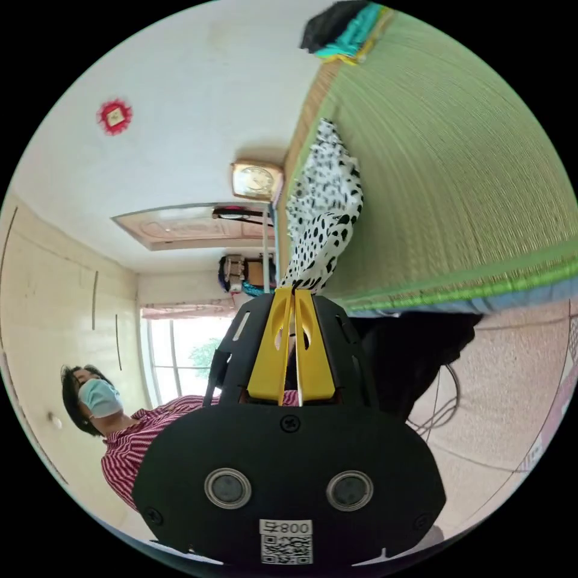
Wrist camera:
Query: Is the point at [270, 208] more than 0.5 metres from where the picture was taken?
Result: yep
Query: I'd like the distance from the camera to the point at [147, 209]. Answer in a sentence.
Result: The camera's distance to the point at [147, 209] comes out to 1.061 metres.
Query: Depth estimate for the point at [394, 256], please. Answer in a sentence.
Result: From the lens, the point at [394, 256] is about 0.193 metres away.
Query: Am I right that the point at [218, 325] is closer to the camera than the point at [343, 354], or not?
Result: nope
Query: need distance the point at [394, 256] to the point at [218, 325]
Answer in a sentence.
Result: The point at [218, 325] lies at a distance from the point at [394, 256] of about 3.149 metres.
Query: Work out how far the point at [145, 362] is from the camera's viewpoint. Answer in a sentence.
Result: The camera sees the point at [145, 362] at a depth of 2.344 metres.
